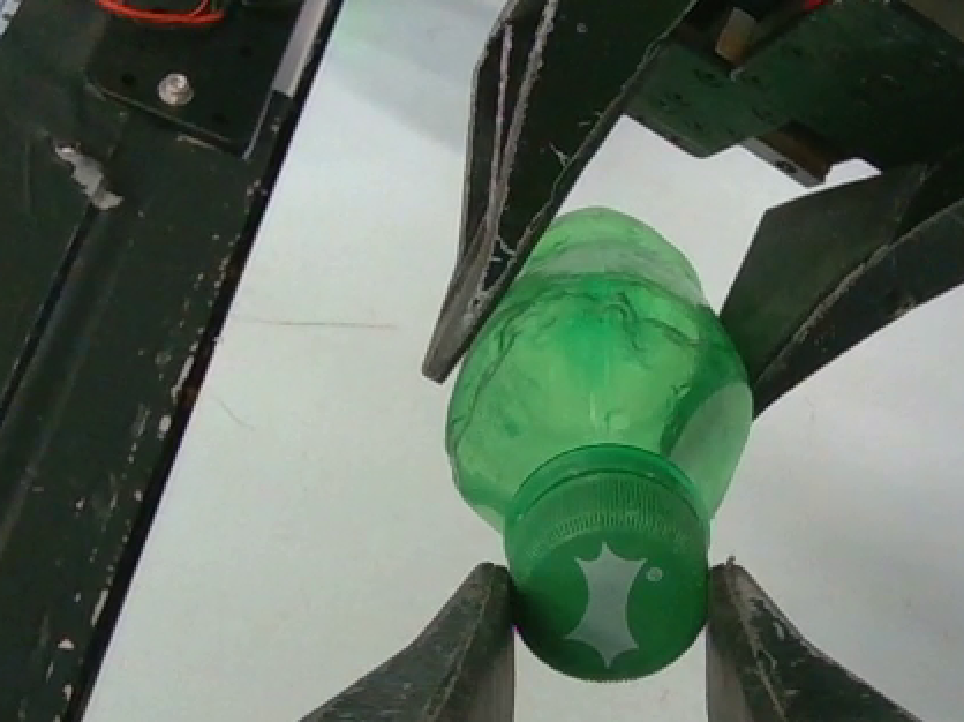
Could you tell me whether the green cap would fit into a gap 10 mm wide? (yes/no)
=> no
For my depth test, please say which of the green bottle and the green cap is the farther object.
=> the green bottle
